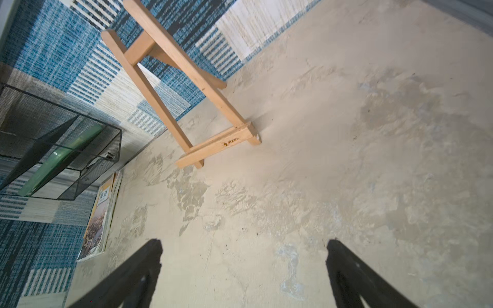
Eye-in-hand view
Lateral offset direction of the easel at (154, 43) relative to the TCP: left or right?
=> Left, judging by the image.
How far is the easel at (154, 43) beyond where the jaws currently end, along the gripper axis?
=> 23.6 centimeters or so.
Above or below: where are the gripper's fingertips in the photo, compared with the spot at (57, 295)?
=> In the photo, the gripper's fingertips are above the spot at (57, 295).
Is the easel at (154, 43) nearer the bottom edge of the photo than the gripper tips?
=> No.
